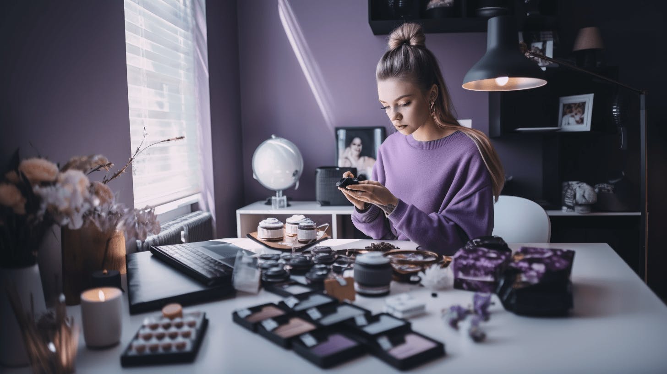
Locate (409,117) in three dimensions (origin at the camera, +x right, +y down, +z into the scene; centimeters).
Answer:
(28, -25, 161)

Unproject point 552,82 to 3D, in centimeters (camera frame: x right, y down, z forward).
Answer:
(149, -71, 302)

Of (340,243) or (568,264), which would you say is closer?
(568,264)

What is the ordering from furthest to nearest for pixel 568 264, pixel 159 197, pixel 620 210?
pixel 620 210, pixel 159 197, pixel 568 264

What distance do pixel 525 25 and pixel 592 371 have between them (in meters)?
2.71

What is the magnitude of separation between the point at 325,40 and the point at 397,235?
1896 millimetres

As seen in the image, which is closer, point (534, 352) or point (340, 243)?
point (534, 352)

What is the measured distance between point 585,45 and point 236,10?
7.82ft

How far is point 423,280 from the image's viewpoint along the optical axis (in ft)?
3.52

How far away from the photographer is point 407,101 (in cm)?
160

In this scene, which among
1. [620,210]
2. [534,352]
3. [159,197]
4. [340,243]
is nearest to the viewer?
[534,352]

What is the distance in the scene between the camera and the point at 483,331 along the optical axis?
831 mm

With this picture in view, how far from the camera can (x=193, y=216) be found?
2.56m

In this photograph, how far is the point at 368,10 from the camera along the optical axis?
290 cm

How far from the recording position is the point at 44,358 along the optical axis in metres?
0.72

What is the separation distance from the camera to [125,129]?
175 cm

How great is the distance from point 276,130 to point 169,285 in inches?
93.0

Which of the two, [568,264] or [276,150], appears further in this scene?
[276,150]

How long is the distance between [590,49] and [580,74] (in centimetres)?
17

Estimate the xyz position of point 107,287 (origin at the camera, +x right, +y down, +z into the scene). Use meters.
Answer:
(-0.48, 0.21, 0.95)

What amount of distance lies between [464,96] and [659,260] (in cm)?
177

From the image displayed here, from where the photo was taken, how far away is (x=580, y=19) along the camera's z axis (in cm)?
302

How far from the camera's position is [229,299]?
1045 millimetres
